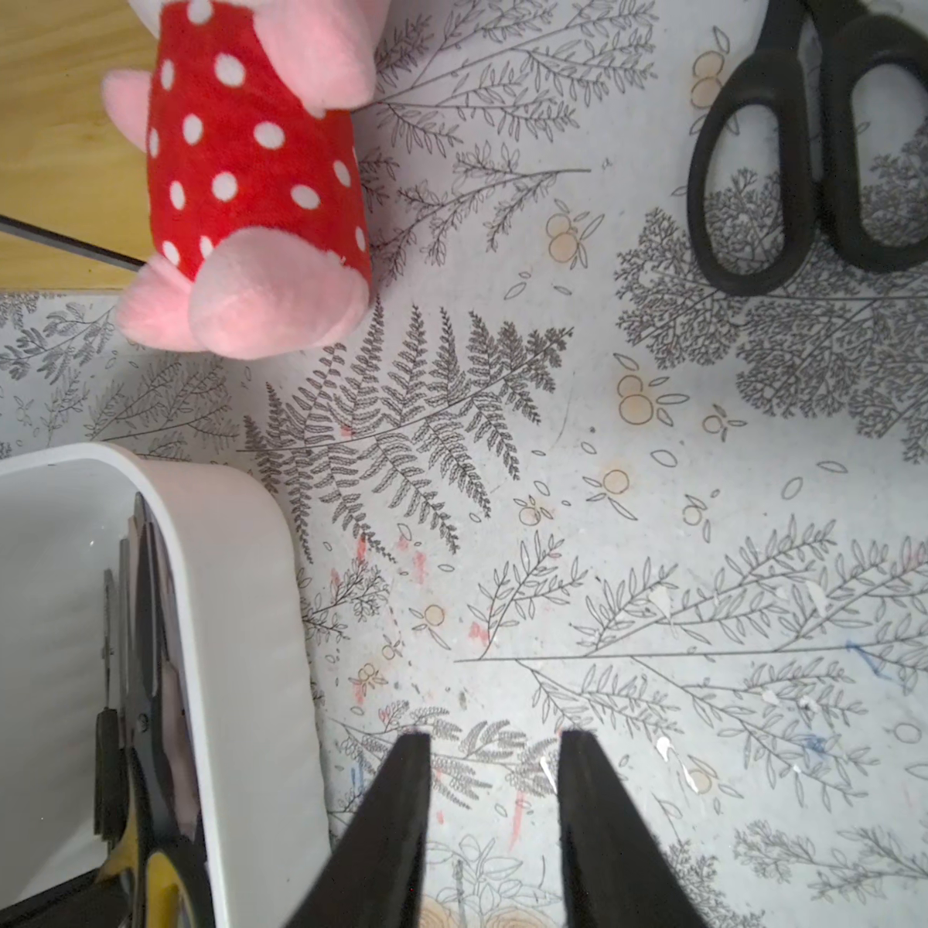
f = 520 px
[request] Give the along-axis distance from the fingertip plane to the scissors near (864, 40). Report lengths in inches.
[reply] The scissors near (864, 40): 4.6 inches.
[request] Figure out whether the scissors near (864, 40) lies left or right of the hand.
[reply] Right, as far as I can tell.
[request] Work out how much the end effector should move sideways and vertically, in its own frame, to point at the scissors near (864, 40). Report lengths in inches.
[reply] You'd move 4.0 inches right and 4.8 inches up.
